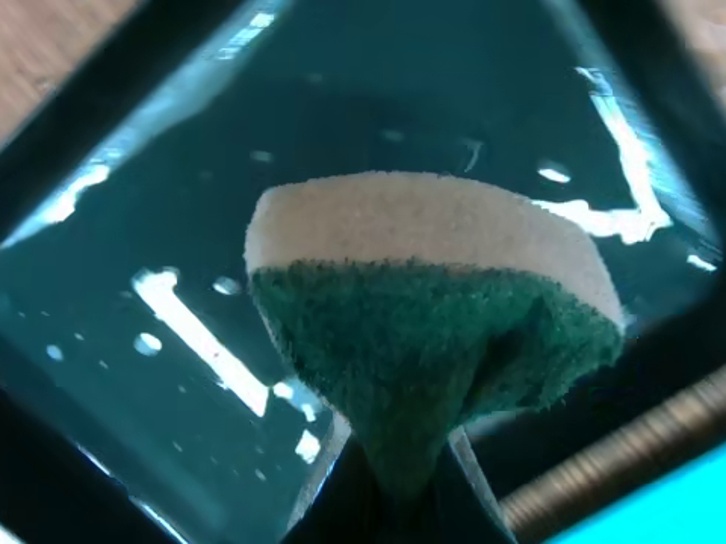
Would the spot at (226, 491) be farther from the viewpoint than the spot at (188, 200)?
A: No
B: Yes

B: Yes

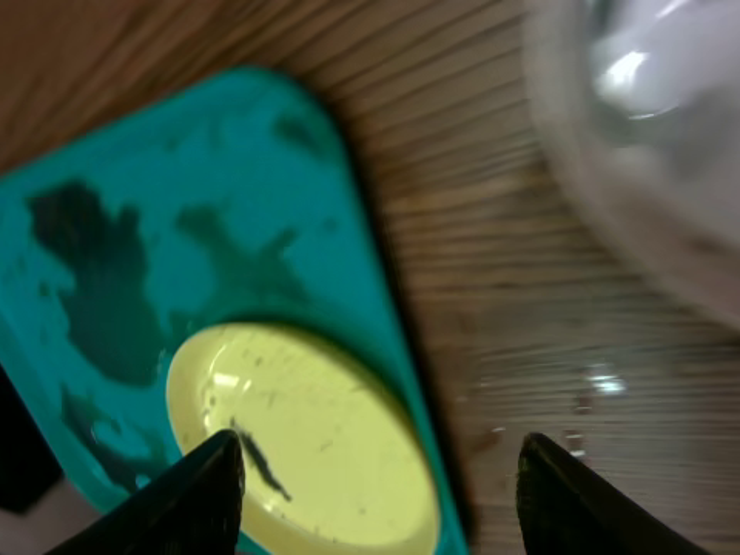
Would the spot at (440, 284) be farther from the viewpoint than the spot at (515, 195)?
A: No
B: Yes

B: Yes

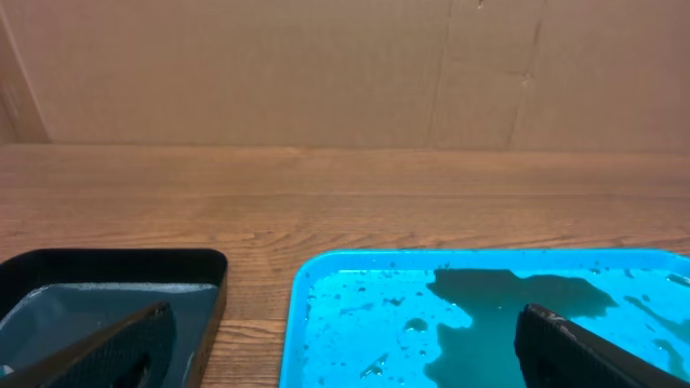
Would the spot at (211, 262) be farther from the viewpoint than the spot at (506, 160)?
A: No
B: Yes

A: No

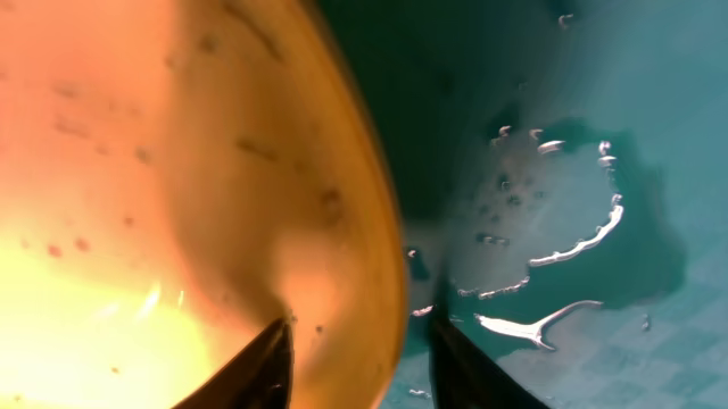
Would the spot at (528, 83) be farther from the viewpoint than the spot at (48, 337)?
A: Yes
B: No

B: No

